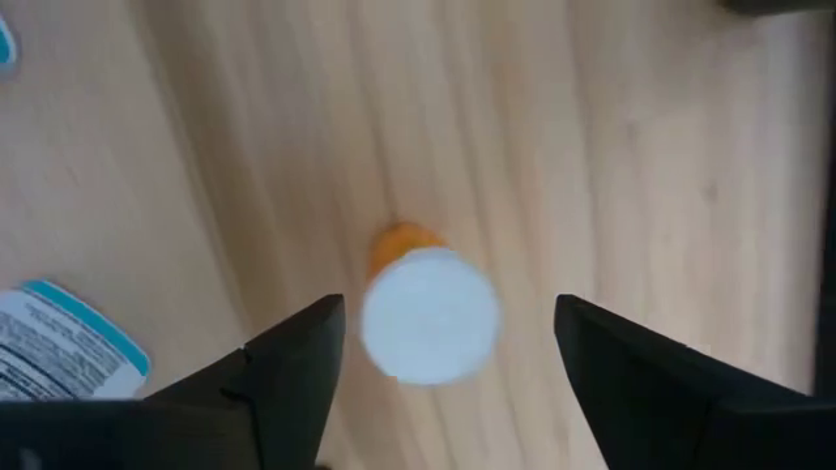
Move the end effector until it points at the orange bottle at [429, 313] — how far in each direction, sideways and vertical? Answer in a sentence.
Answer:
Slide 7 millimetres left and 15 millimetres down.
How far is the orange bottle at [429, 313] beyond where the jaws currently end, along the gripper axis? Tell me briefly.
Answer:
24 millimetres ahead.
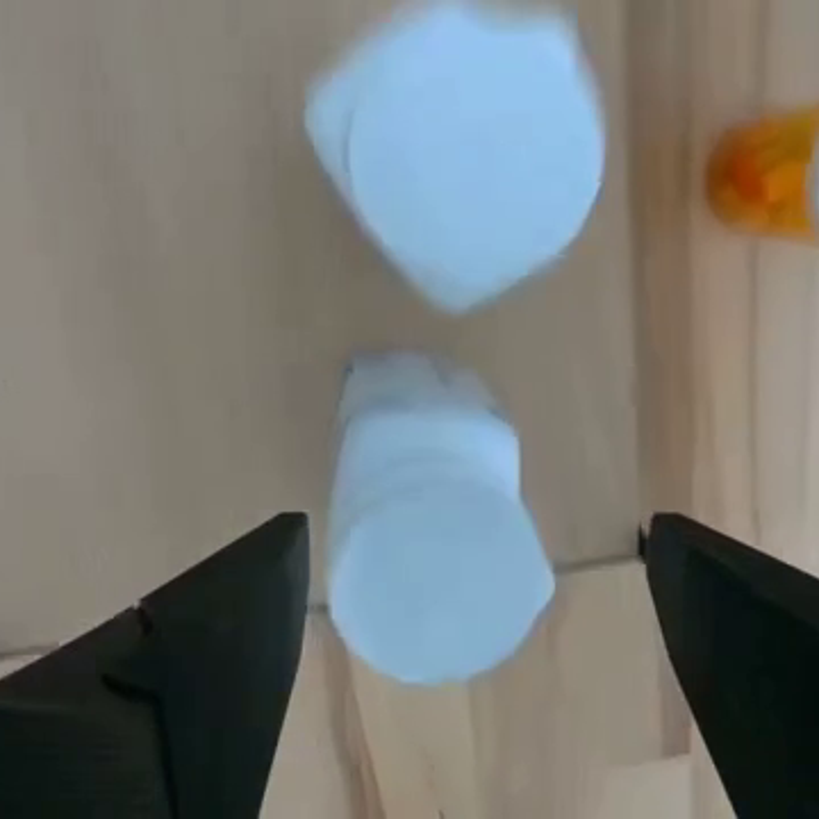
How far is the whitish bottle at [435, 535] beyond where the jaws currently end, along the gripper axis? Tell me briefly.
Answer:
8 millimetres ahead.
